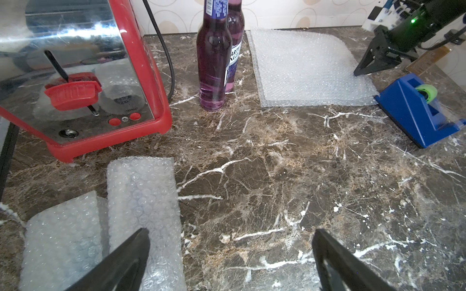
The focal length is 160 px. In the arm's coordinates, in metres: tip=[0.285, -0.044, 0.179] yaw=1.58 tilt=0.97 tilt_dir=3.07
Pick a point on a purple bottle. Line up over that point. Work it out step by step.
Purple bottle: pixel (214, 36)
Spot straight below the gripper: (218, 238)
Error right in the picture ≈ -0.018 m
Error up in the picture ≈ 0.226 m
Picture right, in the arm's axes = (cos(yaw), sin(yaw)) = (cos(1.58), sin(1.58)) = (-0.009, 1.000)
Picture up, in the arm's axes = (-sin(yaw), cos(yaw)) = (-1.000, -0.009)
Move = error right × picture right + error up × picture up = -0.018 × (-0.009, 1.000) + 0.226 × (-1.000, -0.009) = (-0.226, -0.020) m
Target = tip + move = (0.285, -0.044) + (-0.226, -0.020) = (0.059, -0.064) m
Distance to move = √((-0.226)² + (-0.020)²) = 0.227 m
Lined up to begin with (within 0.02 m)? 0.227 ≥ 0.02, so no
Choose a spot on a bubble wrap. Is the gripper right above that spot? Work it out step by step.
Bubble wrap: pixel (141, 187)
Spot straight below the gripper: (218, 238)
Error right in the picture ≈ -0.098 m
Error up in the picture ≈ 0.053 m
Picture right, in the arm's axes = (cos(yaw), sin(yaw)) = (cos(1.58), sin(1.58)) = (-0.009, 1.000)
Picture up, in the arm's axes = (-sin(yaw), cos(yaw)) = (-1.000, -0.009)
Move = error right × picture right + error up × picture up = -0.098 × (-0.009, 1.000) + 0.053 × (-1.000, -0.009) = (-0.052, -0.098) m
Target = tip + move = (0.285, -0.044) + (-0.052, -0.098) = (0.233, -0.142) m
Distance to move = √((-0.052)² + (-0.098)²) = 0.111 m
Lined up (within 0.02 m)? 0.111 ≥ 0.02, so no
